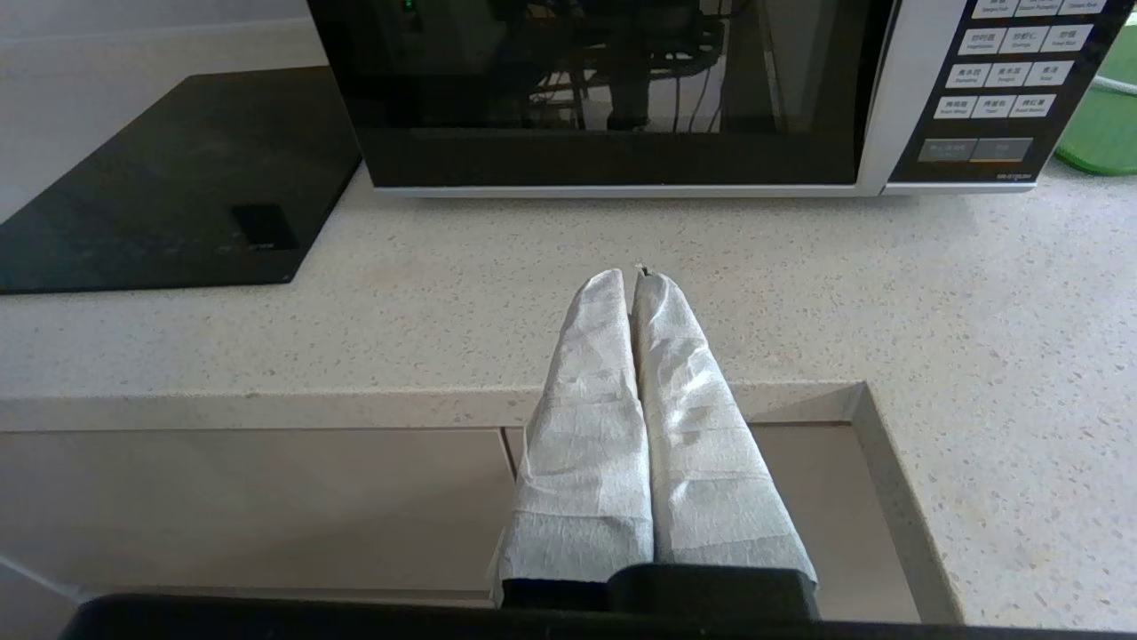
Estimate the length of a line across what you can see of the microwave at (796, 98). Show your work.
Actual size: about 50.4 cm
Endpoints: (343, 98), (1080, 98)
Apparent size = 1080 - 343 = 737 px
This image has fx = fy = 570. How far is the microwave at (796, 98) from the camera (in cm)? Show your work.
Depth = focal length * actual size / apparent size = 570 * 50.4 / 737 = 39.0 cm
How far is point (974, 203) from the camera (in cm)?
45.2
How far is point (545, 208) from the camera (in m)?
0.49
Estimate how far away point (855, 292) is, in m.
0.39
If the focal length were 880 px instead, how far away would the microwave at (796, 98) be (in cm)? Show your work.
Depth = focal length * actual size / apparent size = 880 * 50.4 / 737 = 60.2 cm
